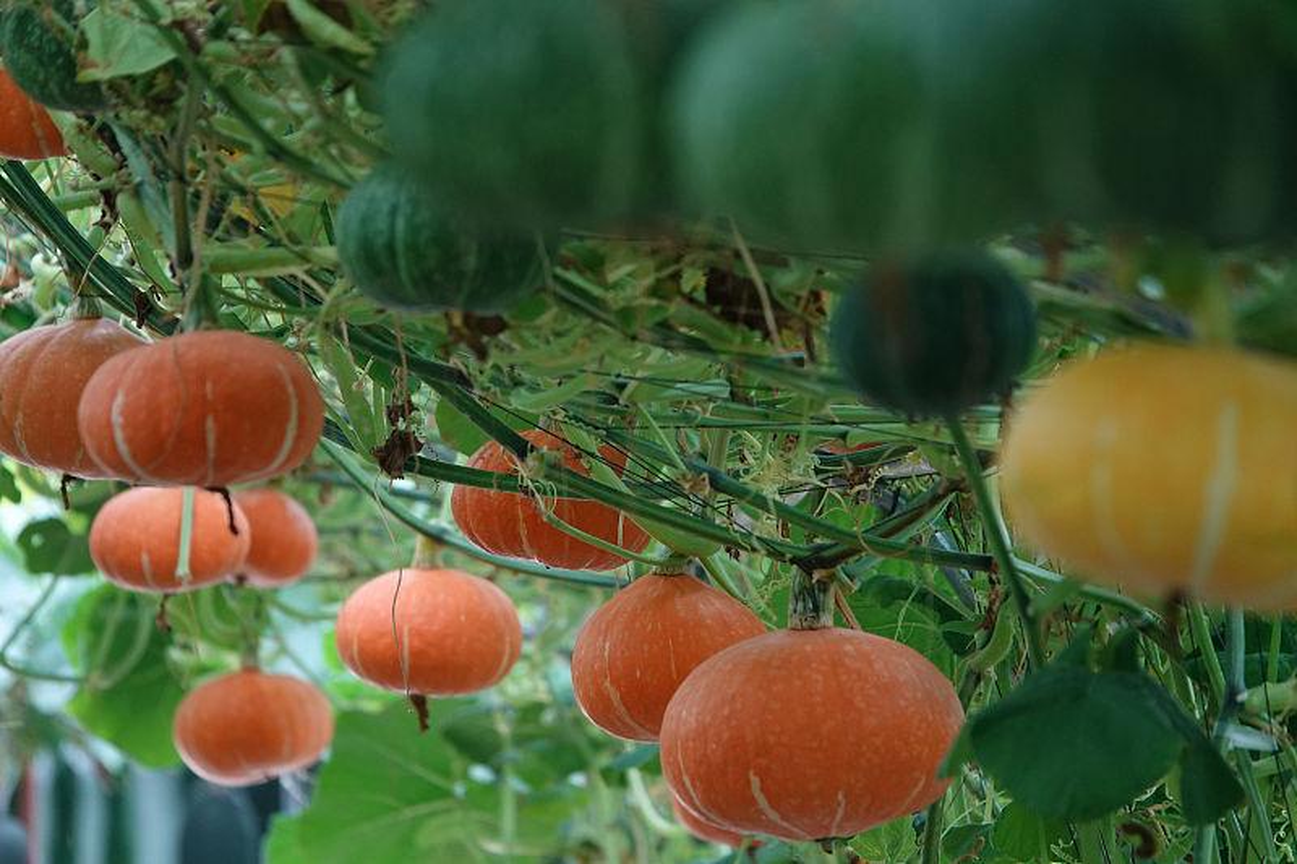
how far apart the green leaf near (1077, 741) and the ripe orange squash near (808, 735)
Options: 73 cm | 34 cm
Answer:
34 cm
Longest side of the ripe orange squash near (808, 735) — how long?
Options: 5 cm | 11 cm | 24 cm
Answer:
24 cm
Determine whether the ripe orange squash near (808, 735) or the green leaf near (1077, 741) is closer to the camera.
Options: the ripe orange squash | the green leaf
Answer:
the green leaf
To pick up the green leaf near (1077, 741), how wide is it across?
Options: 14 cm | 33 cm | 21 cm | 51 cm
Answer:
14 cm
